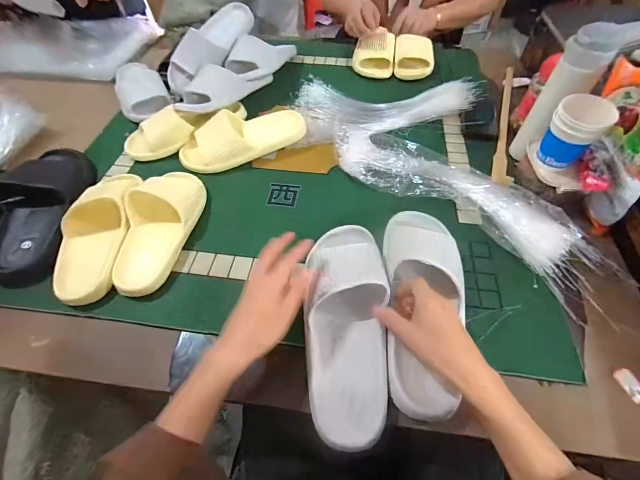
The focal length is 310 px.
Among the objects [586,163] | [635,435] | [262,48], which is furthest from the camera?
[262,48]

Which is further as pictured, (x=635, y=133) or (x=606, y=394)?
(x=635, y=133)

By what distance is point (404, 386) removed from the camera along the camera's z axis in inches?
14.41

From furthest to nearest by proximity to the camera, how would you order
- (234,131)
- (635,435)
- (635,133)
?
(234,131) > (635,133) > (635,435)

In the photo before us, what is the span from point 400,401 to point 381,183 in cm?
35.4

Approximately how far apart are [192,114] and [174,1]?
2.279 ft

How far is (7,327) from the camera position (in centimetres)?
44.3

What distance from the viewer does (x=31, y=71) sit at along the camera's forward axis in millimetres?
812

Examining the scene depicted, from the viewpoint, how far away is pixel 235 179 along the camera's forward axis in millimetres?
600

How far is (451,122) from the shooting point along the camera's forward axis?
0.68 metres

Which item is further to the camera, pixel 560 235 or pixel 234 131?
pixel 234 131

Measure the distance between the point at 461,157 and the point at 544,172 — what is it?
15.4cm

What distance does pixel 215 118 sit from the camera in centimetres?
60.6

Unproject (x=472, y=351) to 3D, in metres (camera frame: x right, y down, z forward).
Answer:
(0.160, 0.117, 0.326)

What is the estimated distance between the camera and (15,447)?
435mm

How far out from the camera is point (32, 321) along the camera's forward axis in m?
0.45

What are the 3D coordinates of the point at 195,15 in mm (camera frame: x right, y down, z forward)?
(-408, -738, 1001)

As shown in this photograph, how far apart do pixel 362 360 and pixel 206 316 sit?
240 mm

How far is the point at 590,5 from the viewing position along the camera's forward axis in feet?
4.50

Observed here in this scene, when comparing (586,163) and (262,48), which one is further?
(262,48)

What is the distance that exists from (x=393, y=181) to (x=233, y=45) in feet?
1.76

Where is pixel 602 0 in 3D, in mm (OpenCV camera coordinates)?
(1270, -1077, 1339)

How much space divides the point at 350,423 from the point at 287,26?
1.80m
